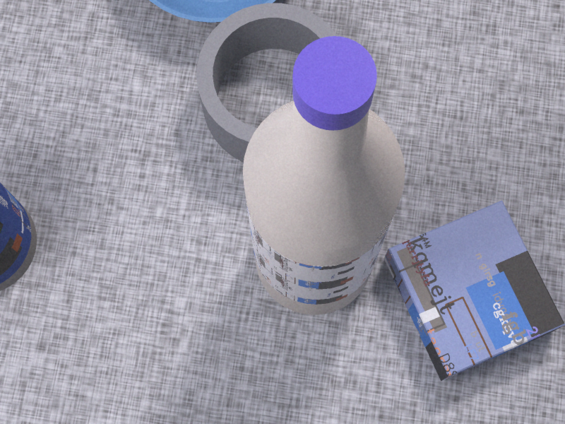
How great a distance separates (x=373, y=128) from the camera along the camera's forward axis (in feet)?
1.418

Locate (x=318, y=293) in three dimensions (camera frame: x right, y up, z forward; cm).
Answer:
(2.0, -4.6, 56.4)

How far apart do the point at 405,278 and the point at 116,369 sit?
0.623 ft

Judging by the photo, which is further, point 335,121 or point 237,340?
point 237,340

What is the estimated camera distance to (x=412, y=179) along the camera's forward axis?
25.99 inches

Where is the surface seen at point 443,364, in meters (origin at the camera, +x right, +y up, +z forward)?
(0.097, -0.091, 0.598)

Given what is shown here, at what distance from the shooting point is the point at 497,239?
61.7 centimetres

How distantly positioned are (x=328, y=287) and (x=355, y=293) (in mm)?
71

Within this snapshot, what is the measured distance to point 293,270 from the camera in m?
0.515

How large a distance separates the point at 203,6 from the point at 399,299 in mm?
240

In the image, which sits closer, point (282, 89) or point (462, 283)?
point (462, 283)

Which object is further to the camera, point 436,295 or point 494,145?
point 494,145

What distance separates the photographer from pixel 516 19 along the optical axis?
69.0 centimetres

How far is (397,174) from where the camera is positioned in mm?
456

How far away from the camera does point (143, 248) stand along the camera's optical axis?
0.649 m

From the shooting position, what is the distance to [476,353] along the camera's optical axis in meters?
0.599

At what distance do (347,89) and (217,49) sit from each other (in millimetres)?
292
